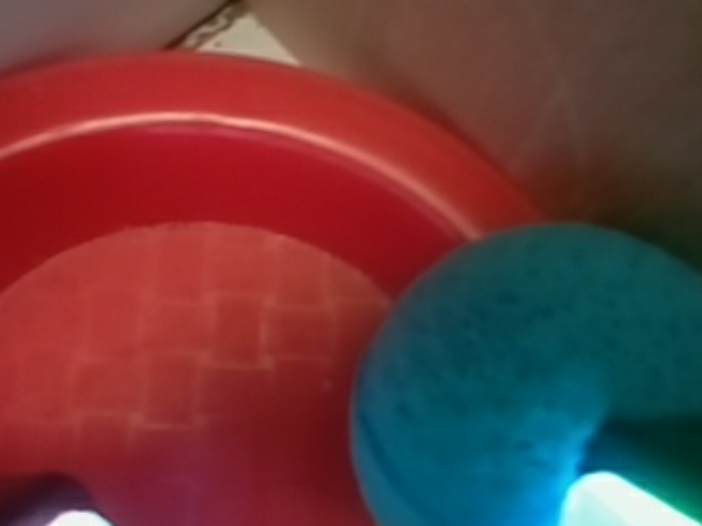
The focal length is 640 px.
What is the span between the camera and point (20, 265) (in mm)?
121

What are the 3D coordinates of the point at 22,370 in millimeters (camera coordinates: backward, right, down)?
(-118, -62, 20)

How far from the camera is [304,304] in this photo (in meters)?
0.126

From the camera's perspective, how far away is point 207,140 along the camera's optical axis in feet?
0.372

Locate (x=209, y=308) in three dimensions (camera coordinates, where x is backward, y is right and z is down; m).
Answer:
(-0.124, -0.028, 0.009)

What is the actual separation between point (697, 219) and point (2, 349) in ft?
0.393

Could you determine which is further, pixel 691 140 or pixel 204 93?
pixel 204 93

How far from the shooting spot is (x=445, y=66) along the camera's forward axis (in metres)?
0.104

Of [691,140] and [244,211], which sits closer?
[691,140]

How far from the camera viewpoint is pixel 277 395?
0.396 feet

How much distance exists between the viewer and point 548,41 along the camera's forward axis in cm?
8.3

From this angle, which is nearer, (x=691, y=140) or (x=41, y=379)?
(x=691, y=140)

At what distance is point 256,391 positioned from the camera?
0.121 metres

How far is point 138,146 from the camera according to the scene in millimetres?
113

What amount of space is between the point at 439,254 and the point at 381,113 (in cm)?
2.7

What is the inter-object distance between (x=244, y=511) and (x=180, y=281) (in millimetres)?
45

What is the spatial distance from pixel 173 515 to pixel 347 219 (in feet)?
0.207

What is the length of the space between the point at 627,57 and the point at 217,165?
0.235 ft

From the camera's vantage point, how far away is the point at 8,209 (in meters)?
0.113

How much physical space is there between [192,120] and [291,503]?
0.232 feet

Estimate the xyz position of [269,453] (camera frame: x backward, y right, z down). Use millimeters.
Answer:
(-117, -15, 35)
